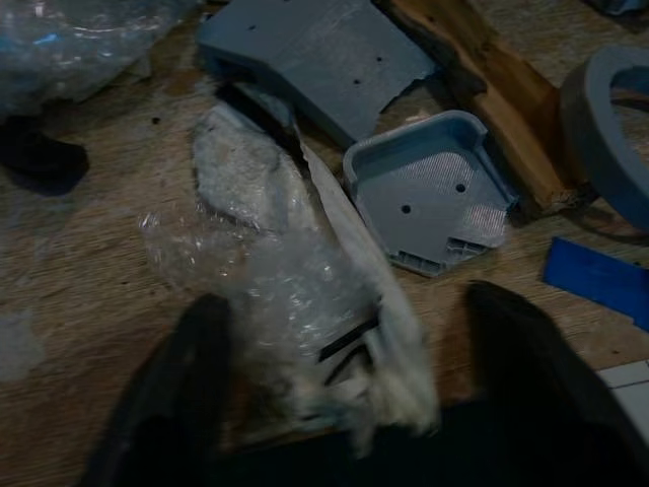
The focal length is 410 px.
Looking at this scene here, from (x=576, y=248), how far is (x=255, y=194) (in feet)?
0.312

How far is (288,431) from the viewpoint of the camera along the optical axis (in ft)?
0.315

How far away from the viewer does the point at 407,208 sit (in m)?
0.124

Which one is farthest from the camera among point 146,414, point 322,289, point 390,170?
point 390,170

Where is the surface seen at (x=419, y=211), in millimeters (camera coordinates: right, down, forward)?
(27, -8, 121)

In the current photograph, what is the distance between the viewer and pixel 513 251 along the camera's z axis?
0.122 m

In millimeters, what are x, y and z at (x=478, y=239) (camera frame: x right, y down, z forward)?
(44, 0, 118)

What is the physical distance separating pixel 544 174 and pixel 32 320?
0.148 meters

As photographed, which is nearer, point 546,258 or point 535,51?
point 546,258

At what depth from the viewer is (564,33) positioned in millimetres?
159

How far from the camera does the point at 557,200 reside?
0.118 meters

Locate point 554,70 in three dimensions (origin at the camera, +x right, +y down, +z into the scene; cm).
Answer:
(8.4, -6.2, 15.1)

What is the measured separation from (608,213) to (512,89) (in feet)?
0.161

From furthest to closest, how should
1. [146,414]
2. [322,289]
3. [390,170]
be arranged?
1. [390,170]
2. [322,289]
3. [146,414]

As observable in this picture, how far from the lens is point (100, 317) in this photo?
0.110m

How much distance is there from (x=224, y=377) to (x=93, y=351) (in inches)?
1.78

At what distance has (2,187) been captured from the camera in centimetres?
12.8

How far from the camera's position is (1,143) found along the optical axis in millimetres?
124

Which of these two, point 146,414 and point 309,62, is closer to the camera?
point 146,414

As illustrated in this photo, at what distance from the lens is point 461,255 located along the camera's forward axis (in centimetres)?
11.7

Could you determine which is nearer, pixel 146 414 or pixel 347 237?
pixel 146 414

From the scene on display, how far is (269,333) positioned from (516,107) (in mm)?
104

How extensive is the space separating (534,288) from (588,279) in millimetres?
16
